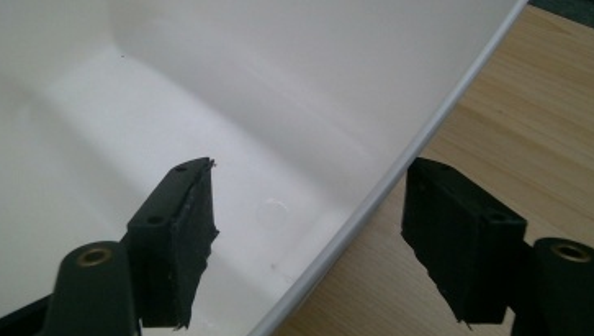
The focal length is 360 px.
| point 156,63 distance from lens | 27.7 cm |
| deeper of point 64,308 and point 390,258 | point 390,258 |
| distance point 457,123 to point 17,102 | 32.2 cm |
| point 457,123 depth estimate | 26.2 cm |
| point 234,123 z-depth | 25.6 cm |
| nearer item, point 450,331 vs point 17,102 | point 450,331 |
